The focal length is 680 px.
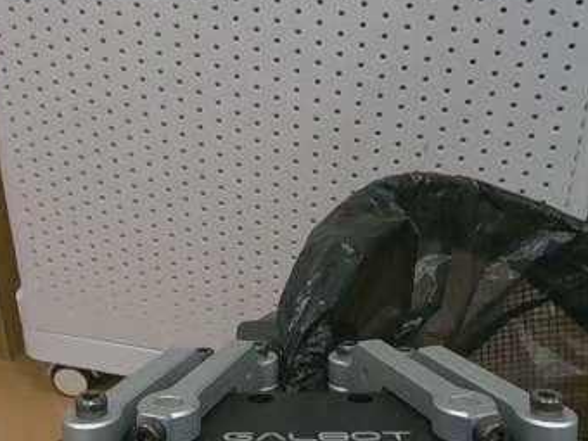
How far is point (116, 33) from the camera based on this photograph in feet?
1.888

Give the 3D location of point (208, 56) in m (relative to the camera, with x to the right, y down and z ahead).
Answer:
(-0.072, -0.139, 0.567)

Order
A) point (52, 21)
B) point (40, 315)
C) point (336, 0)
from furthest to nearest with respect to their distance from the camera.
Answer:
point (40, 315) > point (52, 21) > point (336, 0)

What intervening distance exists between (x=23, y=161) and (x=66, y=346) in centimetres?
22.1

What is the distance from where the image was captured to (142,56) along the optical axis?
1.902 ft

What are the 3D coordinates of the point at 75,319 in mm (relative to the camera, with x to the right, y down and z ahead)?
(-236, 106, 736)

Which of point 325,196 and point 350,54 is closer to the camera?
point 350,54

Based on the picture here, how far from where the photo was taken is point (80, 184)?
65.5 centimetres

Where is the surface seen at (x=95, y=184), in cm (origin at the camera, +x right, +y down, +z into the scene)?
(-19.1, -3.5, 65.1)

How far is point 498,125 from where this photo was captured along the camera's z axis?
548 millimetres

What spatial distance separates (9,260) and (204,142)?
334 mm

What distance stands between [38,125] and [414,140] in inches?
13.72

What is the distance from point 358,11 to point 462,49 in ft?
0.279

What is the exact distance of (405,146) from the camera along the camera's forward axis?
57.0 centimetres

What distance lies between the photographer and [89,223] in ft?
2.209

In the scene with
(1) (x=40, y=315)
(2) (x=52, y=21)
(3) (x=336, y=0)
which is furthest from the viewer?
(1) (x=40, y=315)

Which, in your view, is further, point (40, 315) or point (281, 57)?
point (40, 315)

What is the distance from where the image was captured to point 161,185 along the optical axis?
2.082 ft

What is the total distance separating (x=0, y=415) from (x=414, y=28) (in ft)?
2.023

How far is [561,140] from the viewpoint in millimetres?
546

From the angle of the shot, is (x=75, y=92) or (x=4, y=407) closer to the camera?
(x=75, y=92)

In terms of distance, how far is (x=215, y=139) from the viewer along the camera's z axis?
602 mm

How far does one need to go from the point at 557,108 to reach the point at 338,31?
0.180 metres
